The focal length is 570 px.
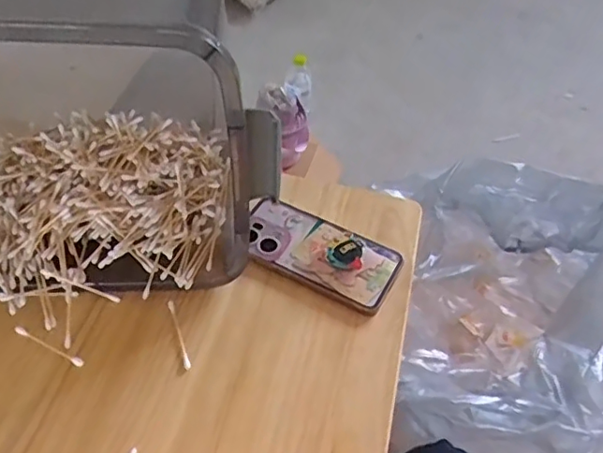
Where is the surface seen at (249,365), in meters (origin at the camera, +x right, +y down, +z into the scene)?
(-0.045, 0.120, 0.487)

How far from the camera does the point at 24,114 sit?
0.622m

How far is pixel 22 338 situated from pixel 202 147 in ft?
0.800

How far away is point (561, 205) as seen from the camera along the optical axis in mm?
1141

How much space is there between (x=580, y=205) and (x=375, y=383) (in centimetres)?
80.1

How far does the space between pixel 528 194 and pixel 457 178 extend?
146 mm

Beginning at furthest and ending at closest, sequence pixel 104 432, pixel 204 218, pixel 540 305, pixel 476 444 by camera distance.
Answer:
pixel 540 305, pixel 476 444, pixel 204 218, pixel 104 432

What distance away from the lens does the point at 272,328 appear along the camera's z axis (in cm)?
51.1

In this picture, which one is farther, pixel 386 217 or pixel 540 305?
pixel 540 305

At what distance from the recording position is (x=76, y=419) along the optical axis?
18.04 inches

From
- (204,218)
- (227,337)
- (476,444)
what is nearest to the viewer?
(227,337)

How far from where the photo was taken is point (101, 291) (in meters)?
0.521

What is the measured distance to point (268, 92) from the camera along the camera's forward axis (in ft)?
4.061

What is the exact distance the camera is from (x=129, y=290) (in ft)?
1.732

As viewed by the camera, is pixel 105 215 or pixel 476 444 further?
pixel 476 444

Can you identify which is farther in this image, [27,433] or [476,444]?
[476,444]

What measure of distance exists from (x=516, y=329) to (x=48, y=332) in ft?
2.754

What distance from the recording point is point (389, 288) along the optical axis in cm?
53.6

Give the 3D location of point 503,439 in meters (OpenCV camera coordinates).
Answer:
(0.285, 0.301, 0.798)

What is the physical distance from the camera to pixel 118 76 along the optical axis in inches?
23.95

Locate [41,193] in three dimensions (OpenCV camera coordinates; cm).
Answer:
(-24.6, -3.2, 53.6)

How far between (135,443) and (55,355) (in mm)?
111

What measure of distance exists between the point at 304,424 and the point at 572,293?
0.788 meters
